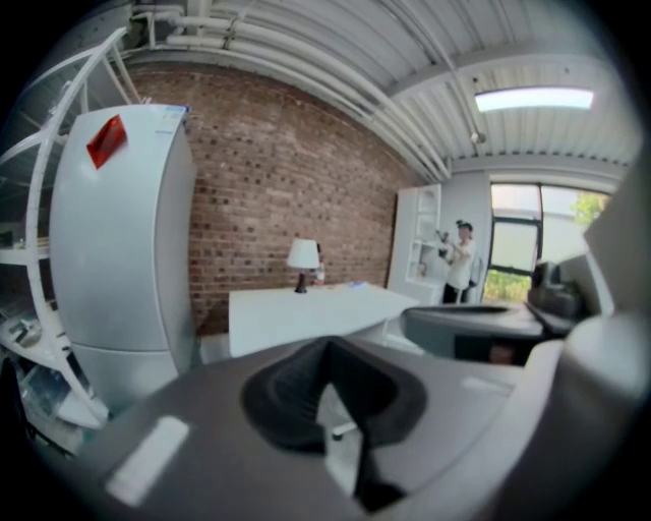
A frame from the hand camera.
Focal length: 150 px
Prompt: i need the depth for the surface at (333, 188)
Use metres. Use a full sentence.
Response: Along the camera's viewing axis, the surface at (333, 188) is 1.329 m out.

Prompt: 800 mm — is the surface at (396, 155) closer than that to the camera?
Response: no

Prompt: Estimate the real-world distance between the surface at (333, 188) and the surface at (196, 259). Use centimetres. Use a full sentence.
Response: A string stretched from the surface at (333, 188) to the surface at (196, 259) would measure 122.2 cm.

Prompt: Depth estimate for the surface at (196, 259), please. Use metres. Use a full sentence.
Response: The surface at (196, 259) appears at a camera distance of 0.830 m.

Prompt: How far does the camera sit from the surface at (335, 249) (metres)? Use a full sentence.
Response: The distance from the camera to the surface at (335, 249) is 1.438 m.

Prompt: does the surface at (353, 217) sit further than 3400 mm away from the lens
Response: no

